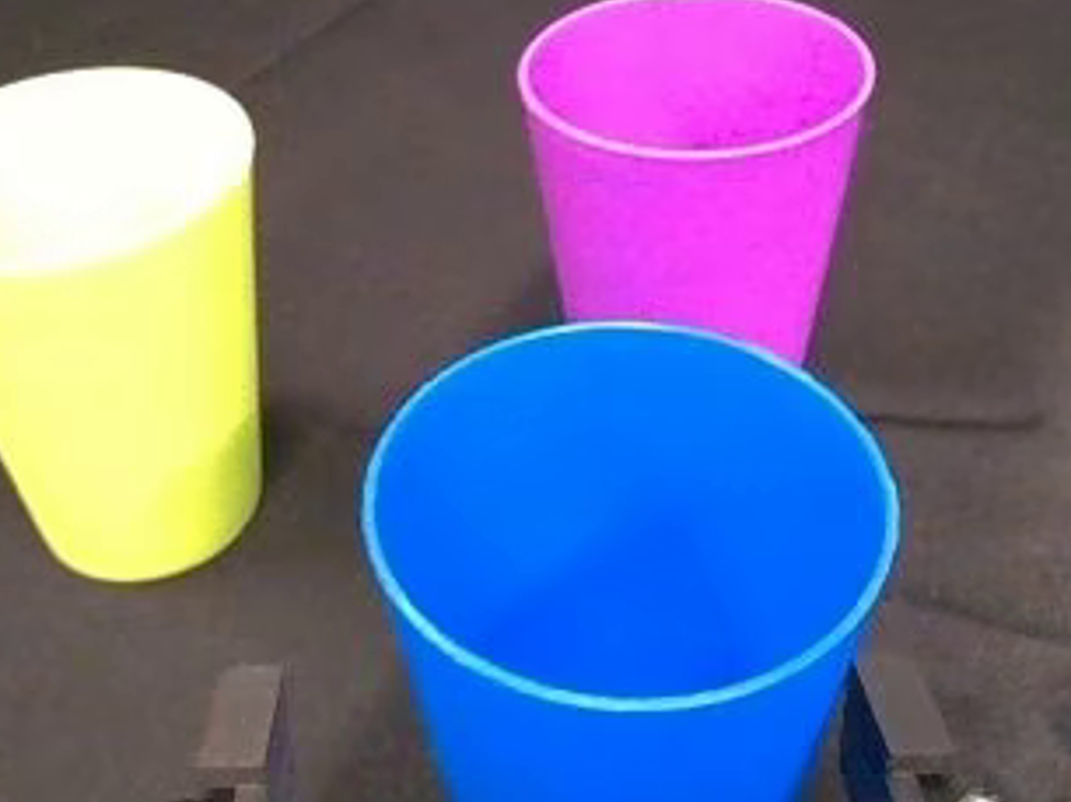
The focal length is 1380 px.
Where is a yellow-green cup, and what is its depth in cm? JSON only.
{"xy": [64, 222], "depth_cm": 26.6}
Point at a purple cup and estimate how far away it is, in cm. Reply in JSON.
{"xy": [694, 117], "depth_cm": 29.0}
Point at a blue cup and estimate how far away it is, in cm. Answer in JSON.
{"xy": [631, 523], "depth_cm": 20.5}
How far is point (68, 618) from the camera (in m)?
0.259
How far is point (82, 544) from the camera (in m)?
0.258
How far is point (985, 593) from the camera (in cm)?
25.4
